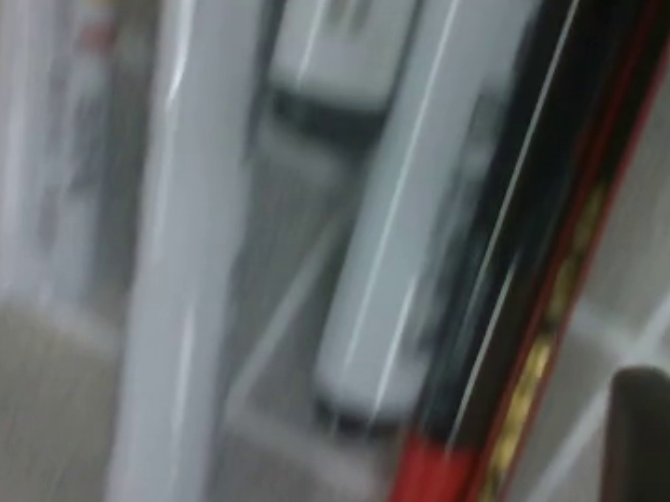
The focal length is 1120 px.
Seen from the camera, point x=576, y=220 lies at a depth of one hundred forty-nine millimetres.
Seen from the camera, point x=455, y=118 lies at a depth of one hundred forty-three millimetres.
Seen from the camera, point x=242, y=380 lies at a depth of one hundred sixty-nine millimetres.
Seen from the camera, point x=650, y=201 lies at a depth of one hundred fifty-five millimetres.
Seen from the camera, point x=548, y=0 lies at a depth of one hundred forty-one millimetres.
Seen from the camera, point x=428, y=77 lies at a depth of one hundred forty millimetres.
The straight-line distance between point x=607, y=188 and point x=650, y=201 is ten millimetres.
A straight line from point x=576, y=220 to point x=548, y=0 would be twenty-nine millimetres long.
